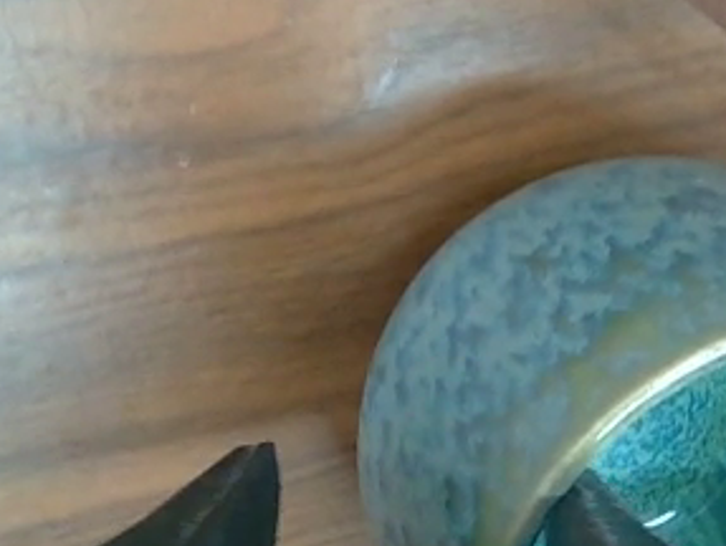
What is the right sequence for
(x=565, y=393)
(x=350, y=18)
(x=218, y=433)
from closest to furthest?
(x=565, y=393) < (x=350, y=18) < (x=218, y=433)

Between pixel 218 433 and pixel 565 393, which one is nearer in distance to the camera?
pixel 565 393

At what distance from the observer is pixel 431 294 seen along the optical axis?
0.164 m

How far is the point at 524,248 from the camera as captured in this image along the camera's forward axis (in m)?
0.152

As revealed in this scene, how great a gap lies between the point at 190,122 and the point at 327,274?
0.039 metres

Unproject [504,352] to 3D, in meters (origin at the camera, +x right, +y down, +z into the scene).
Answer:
(0.020, 0.011, 0.138)

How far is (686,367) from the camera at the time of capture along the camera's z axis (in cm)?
11.9

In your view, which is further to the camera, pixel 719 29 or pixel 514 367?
pixel 719 29

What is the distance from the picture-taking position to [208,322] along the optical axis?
0.650 ft

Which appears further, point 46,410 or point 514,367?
point 46,410

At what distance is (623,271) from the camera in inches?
5.33

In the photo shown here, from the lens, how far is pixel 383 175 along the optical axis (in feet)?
0.636

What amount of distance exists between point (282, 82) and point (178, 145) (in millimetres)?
22

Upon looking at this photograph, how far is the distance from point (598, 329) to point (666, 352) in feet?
0.036

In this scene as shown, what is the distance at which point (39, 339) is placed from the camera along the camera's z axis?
195 mm

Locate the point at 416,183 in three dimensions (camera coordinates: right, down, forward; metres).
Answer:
(0.011, -0.018, 0.195)

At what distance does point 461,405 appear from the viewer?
0.459 ft

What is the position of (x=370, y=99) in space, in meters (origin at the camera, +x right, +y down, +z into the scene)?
(0.002, -0.033, 0.189)

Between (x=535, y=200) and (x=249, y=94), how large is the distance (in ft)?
0.190

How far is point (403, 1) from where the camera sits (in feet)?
0.605

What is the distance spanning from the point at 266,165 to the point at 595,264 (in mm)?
74

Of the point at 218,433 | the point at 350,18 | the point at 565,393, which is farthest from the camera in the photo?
the point at 218,433

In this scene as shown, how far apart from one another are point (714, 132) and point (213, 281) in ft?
0.350
